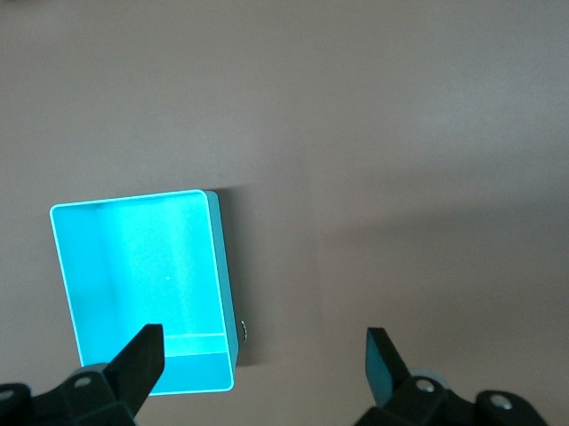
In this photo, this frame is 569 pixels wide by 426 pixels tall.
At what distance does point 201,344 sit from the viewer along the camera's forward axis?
2.107 feet

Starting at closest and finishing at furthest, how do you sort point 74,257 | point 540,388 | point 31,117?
1. point 74,257
2. point 31,117
3. point 540,388

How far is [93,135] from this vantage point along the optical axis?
59.4cm

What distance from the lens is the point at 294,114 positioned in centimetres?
57.7

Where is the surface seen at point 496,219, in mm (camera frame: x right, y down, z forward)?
(361, 5, 590)

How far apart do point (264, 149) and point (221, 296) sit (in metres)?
0.254

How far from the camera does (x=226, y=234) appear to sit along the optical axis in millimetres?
611

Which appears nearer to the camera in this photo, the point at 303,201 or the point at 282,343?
the point at 303,201

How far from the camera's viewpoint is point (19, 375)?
66.6 cm

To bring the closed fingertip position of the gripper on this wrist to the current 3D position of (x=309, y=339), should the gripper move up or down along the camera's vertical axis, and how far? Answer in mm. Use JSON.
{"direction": "down", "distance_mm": 164}

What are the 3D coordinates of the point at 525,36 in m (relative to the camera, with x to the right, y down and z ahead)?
(0.382, -0.289, 0.547)

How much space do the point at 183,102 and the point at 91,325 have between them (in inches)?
15.96

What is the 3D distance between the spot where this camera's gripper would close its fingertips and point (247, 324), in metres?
0.493

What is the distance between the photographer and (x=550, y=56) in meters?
0.550

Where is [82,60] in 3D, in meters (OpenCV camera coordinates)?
(-0.346, -0.264, 0.576)

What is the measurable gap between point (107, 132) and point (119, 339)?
0.377 m

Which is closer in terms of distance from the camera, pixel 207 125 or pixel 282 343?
pixel 207 125

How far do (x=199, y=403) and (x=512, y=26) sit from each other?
85.8cm

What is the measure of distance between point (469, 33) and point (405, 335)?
52.4 cm

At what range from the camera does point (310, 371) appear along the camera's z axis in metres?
0.643

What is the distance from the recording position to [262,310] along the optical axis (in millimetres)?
629

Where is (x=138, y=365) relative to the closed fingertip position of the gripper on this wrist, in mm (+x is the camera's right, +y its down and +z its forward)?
(-44, -8, -39)

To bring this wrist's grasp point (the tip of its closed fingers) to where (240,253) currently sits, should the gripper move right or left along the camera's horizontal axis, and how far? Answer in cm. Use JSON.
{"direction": "left", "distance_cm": 7.3}

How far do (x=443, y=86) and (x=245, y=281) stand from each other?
473 mm

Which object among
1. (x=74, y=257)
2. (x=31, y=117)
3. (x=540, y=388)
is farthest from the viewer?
(x=540, y=388)

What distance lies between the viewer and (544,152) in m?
0.571
